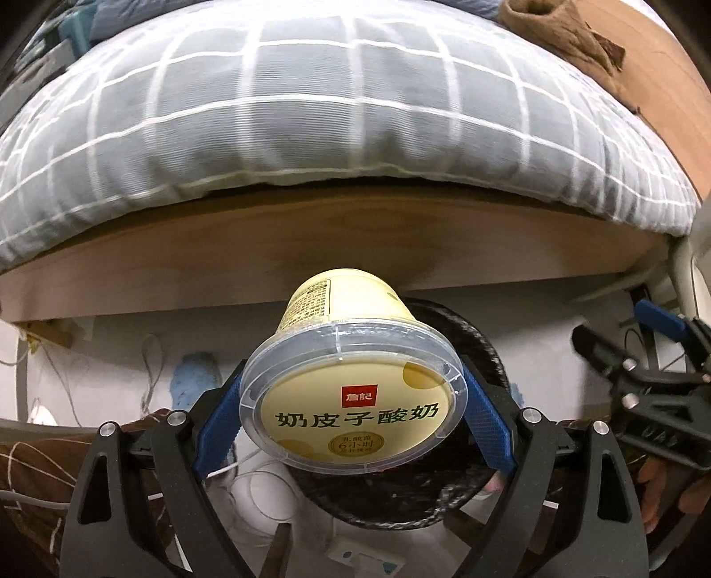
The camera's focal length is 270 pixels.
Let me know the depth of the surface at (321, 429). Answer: 8.9 cm
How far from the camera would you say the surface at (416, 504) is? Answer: 24.4 cm
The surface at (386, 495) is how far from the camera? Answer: 27.7 cm
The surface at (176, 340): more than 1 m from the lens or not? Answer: no
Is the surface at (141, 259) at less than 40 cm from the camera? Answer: yes
